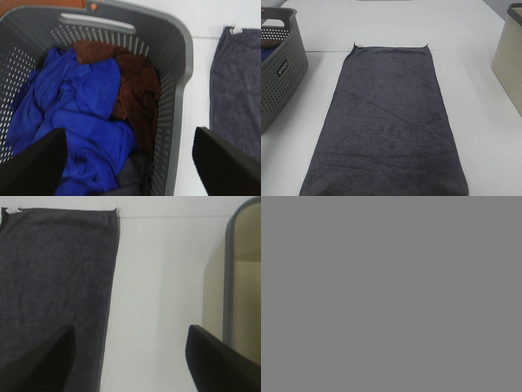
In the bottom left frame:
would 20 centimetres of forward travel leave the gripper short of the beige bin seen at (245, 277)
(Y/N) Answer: Y
